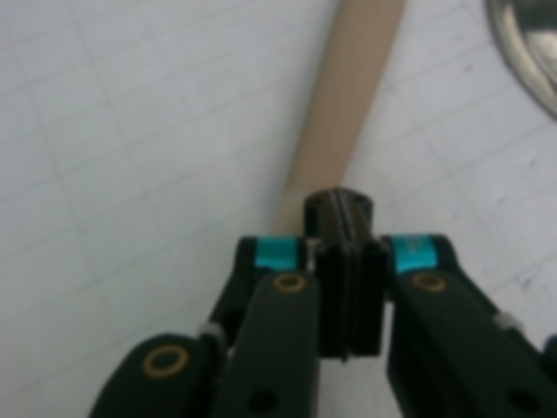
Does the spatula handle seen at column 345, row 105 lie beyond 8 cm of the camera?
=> Yes
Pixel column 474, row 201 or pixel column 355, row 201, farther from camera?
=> Pixel column 474, row 201
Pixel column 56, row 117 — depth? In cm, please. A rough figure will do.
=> 14 cm
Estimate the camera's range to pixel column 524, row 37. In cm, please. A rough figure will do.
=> 14 cm
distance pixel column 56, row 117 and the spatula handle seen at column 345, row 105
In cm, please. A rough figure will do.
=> 10 cm
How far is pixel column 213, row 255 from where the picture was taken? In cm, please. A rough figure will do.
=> 12 cm
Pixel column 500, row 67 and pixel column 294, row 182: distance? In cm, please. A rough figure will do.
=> 10 cm
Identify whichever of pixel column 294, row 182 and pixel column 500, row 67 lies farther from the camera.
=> Pixel column 500, row 67
